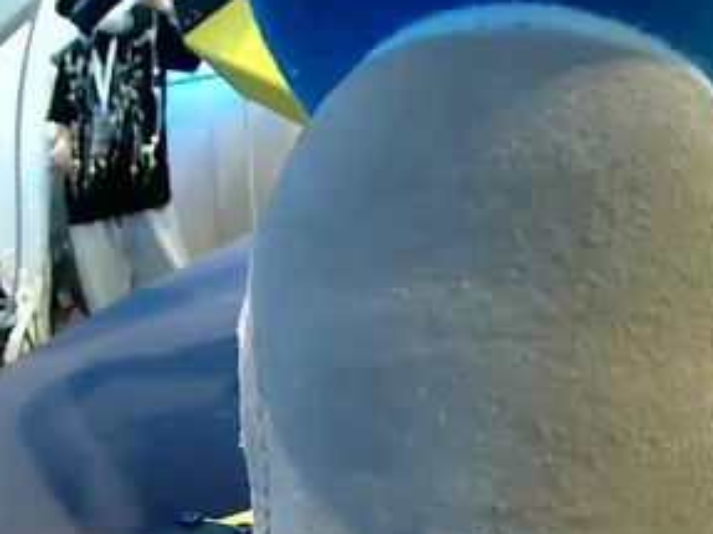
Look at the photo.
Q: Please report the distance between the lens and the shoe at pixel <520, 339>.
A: 5 cm
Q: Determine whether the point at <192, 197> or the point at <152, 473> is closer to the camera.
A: the point at <152, 473>
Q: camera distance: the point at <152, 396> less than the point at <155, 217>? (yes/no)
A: yes
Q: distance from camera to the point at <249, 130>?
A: 210 cm
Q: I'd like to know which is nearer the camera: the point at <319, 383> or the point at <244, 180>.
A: the point at <319, 383>
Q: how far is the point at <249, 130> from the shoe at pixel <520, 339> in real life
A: 219 cm
